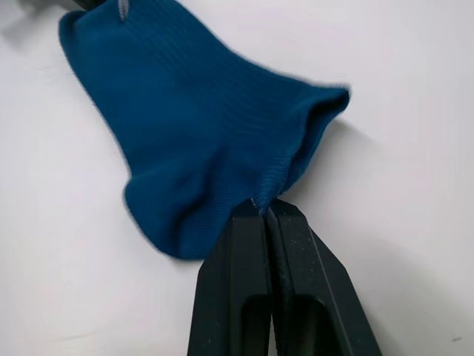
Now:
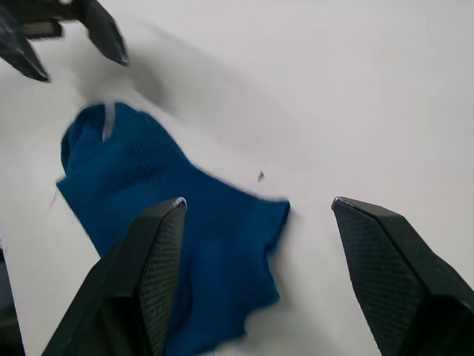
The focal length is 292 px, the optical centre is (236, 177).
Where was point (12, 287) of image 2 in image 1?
out of view
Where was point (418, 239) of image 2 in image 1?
on the gripper
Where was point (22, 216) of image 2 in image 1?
out of view
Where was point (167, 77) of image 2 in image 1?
out of view
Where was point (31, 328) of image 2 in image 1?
out of view
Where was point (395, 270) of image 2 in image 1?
on the gripper
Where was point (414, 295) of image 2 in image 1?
on the gripper
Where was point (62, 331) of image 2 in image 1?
on the gripper
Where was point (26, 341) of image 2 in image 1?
out of view
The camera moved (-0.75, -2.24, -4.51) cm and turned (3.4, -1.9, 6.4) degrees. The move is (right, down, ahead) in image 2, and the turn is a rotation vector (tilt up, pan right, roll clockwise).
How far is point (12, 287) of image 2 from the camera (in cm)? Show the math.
Same point in image 1: out of view, so can't triangulate
Estimated depth ≈ 17.5 cm
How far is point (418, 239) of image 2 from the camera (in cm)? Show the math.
Same point in image 1: it moves with the camera, so can't triangulate
Estimated depth ≈ 6.9 cm
